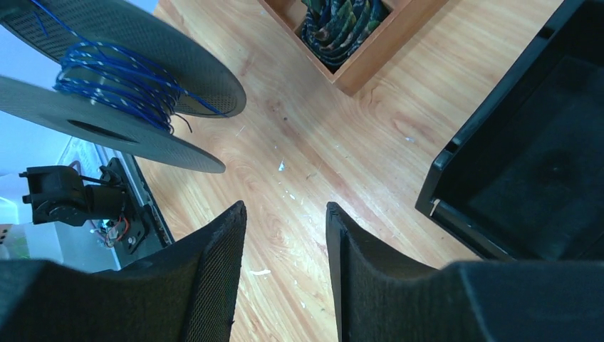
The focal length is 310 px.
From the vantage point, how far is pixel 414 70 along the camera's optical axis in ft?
1.031

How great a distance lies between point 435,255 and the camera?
283mm

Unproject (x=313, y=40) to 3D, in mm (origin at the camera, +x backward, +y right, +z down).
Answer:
(-327, 15, -137)

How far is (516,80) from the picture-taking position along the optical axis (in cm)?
19.7

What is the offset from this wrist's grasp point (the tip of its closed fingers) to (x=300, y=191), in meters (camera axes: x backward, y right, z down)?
(-0.223, 0.008, 0.007)

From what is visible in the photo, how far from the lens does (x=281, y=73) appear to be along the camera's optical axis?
16.19 inches

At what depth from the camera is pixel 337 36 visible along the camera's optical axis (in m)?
0.303

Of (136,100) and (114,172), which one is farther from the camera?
(114,172)

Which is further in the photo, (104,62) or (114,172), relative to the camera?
(114,172)

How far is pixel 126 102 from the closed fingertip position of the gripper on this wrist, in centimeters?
14.4

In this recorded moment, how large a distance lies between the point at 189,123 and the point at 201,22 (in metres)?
0.179

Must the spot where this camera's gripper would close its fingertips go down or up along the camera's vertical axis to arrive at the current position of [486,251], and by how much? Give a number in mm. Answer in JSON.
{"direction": "down", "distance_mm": 43}

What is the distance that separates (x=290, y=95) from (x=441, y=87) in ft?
0.594

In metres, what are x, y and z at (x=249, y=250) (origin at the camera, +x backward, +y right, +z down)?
(-0.406, -0.066, 0.108)

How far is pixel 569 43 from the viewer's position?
0.743ft

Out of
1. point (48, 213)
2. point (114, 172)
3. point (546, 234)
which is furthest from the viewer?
point (114, 172)

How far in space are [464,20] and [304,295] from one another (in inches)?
13.11

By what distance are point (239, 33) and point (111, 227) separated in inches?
17.32

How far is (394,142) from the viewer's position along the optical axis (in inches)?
12.46

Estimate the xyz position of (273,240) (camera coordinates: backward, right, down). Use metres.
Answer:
(-0.386, -0.033, 0.090)

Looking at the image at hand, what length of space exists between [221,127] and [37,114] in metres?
0.267

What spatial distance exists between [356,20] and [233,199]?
0.904ft

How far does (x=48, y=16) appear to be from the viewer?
199 millimetres

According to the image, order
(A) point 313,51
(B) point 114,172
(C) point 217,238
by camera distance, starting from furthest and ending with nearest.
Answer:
(B) point 114,172 → (A) point 313,51 → (C) point 217,238

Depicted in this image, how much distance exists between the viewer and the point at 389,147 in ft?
1.047

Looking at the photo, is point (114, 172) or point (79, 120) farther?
point (114, 172)

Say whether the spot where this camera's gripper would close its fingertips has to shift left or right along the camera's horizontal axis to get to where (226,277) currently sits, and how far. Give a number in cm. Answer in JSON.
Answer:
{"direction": "left", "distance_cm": 2.0}
